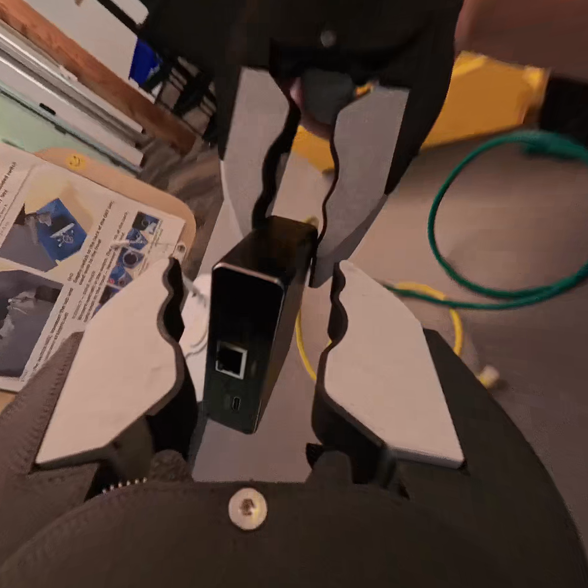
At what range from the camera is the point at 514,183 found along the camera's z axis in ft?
1.125

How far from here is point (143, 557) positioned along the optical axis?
0.145 ft

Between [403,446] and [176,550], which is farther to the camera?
[403,446]

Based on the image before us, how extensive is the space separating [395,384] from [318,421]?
0.020 metres

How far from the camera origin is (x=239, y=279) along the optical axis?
0.362 ft

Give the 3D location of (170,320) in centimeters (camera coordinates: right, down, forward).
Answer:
(-3.8, 0.8, 9.4)

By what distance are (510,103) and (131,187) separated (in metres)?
0.455

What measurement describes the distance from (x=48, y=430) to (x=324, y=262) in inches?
4.82

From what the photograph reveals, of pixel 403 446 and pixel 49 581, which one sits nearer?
pixel 49 581

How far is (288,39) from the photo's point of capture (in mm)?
130

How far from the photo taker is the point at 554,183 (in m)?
0.322

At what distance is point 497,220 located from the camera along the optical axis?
1.117 feet

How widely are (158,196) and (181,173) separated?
9.272 ft

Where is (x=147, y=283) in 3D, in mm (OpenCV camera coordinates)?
(-50, -4, 105)

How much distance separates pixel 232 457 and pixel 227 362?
14.52 inches

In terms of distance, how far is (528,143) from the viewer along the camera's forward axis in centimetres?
34.2

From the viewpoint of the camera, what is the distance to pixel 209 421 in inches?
19.22

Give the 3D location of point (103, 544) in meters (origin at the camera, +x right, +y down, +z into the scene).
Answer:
(-0.028, 0.036, 0.044)

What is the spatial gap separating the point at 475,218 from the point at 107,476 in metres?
0.384

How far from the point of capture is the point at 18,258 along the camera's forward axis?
36.0 centimetres
